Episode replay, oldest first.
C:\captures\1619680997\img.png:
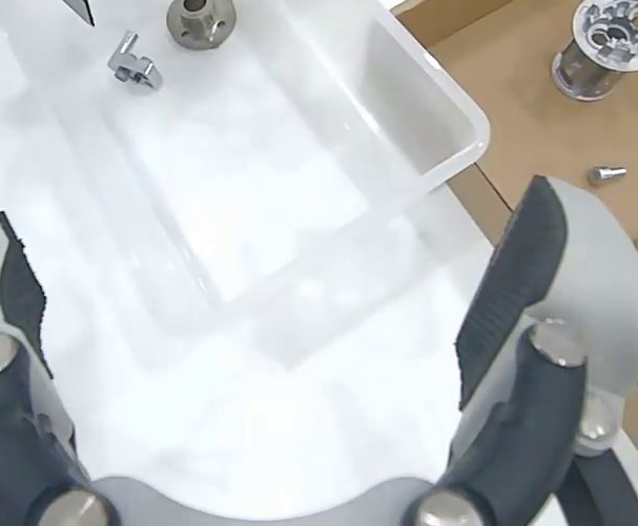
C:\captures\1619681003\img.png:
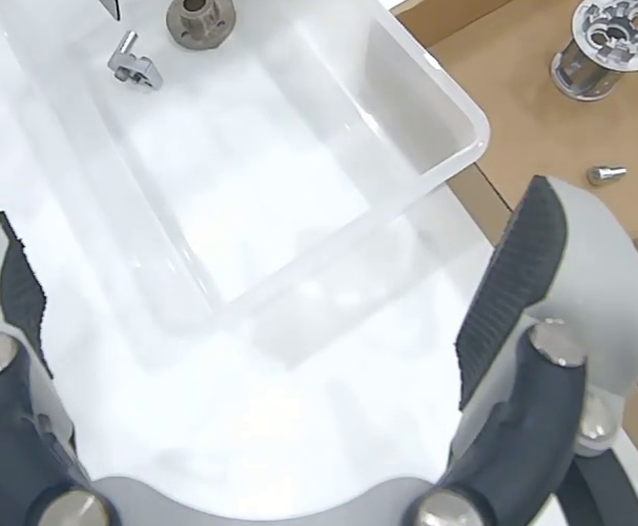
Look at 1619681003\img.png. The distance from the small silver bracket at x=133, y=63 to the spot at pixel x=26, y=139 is 0.103 m.
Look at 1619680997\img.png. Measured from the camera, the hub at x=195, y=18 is 0.353 m away.
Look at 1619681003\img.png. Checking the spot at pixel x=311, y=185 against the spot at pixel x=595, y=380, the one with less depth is the spot at pixel x=595, y=380.
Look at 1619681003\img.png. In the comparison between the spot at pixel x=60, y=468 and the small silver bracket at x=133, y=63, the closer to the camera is the spot at pixel x=60, y=468.
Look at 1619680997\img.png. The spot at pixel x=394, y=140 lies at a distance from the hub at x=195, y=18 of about 0.177 m.
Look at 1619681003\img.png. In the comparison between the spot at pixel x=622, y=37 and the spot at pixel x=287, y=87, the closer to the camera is the spot at pixel x=622, y=37.
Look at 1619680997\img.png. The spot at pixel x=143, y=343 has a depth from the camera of 0.345 m.
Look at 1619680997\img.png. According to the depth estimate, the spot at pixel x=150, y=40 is 0.374 m from the camera.
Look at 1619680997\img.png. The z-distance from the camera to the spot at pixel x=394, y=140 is 0.350 m.
